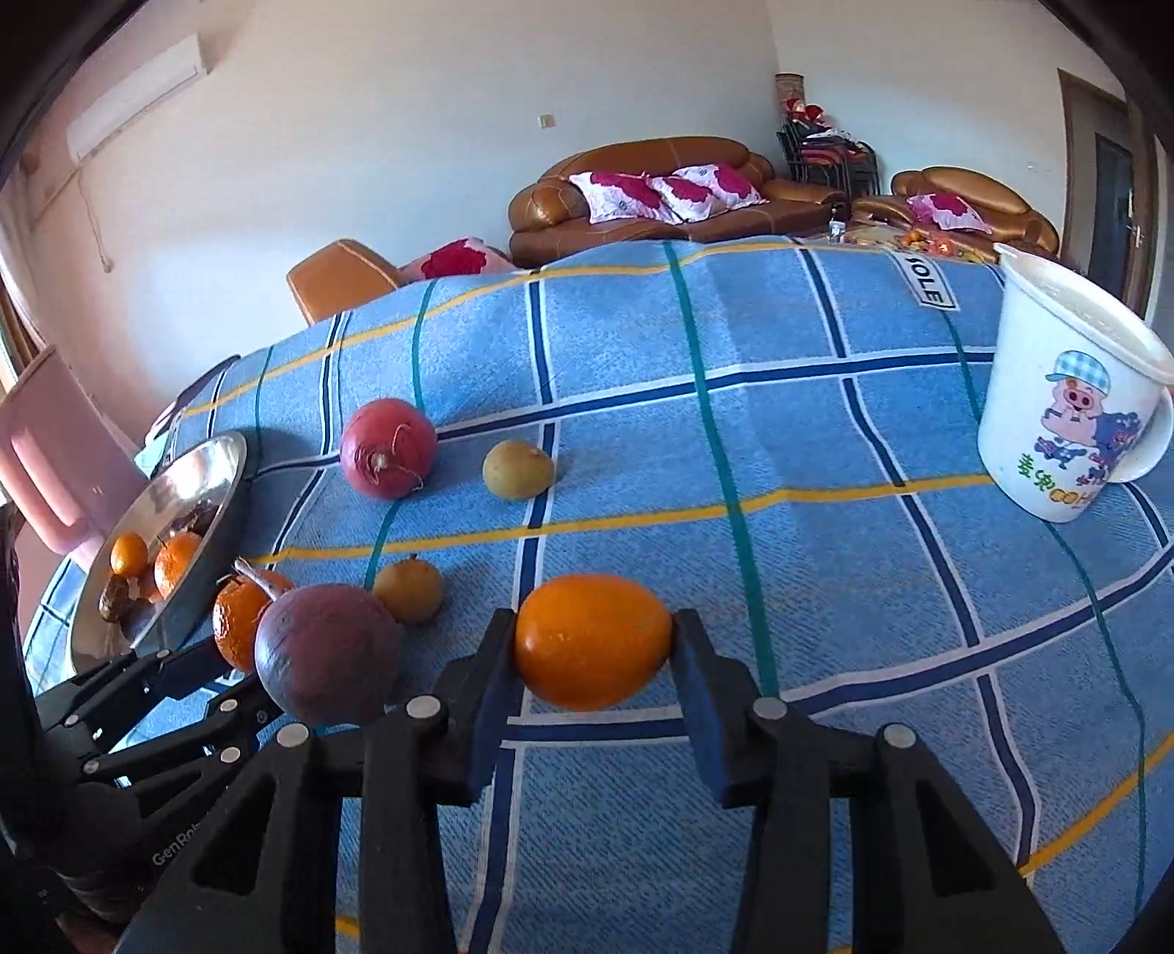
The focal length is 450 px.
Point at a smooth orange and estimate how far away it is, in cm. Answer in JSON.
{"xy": [593, 643], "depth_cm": 9.9}
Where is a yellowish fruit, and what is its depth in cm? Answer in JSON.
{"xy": [518, 470], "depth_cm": 18.3}
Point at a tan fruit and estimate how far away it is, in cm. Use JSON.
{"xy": [409, 591], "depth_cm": 15.0}
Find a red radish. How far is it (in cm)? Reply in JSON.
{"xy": [387, 459], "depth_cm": 18.9}
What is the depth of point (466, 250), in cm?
162.6
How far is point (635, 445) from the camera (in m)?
0.21
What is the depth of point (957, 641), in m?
0.11
